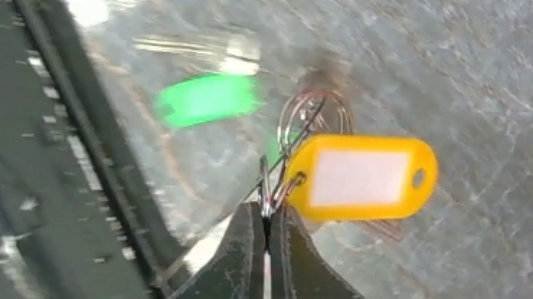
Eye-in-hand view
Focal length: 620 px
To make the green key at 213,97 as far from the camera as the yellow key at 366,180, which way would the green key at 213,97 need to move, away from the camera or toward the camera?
toward the camera
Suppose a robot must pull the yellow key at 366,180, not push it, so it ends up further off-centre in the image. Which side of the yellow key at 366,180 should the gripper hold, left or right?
right
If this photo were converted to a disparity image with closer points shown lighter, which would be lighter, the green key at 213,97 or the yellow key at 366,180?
the yellow key
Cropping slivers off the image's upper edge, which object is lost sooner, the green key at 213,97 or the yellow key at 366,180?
the green key
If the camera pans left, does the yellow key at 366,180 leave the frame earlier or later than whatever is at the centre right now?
earlier
